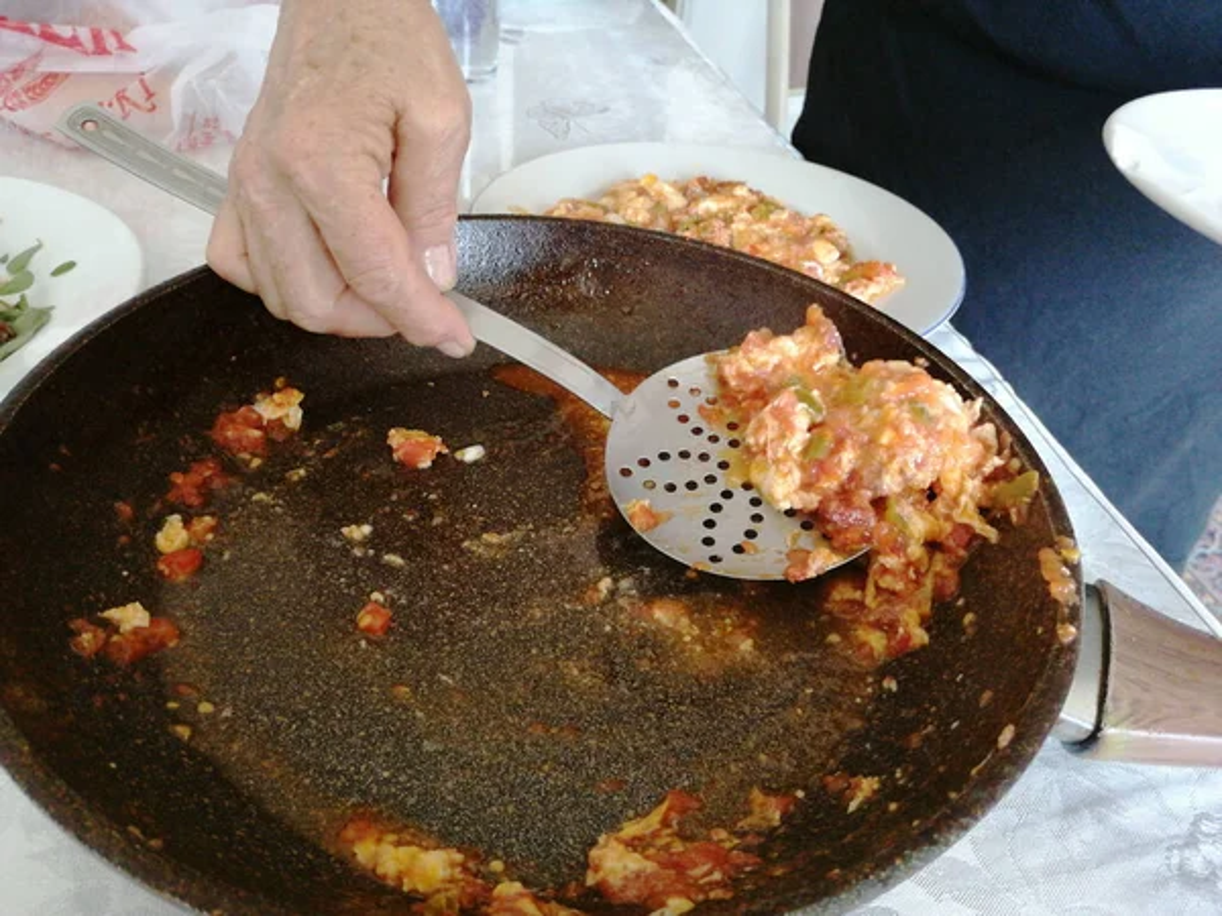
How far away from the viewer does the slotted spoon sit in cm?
59.4 cm

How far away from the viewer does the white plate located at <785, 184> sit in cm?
78.7 cm

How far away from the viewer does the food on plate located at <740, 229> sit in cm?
73.2 cm

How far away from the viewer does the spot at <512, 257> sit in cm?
64.7 cm

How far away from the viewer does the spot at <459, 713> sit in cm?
51.3 cm

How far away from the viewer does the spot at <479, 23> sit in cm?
87.8 cm

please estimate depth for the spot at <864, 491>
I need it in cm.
56.4 cm

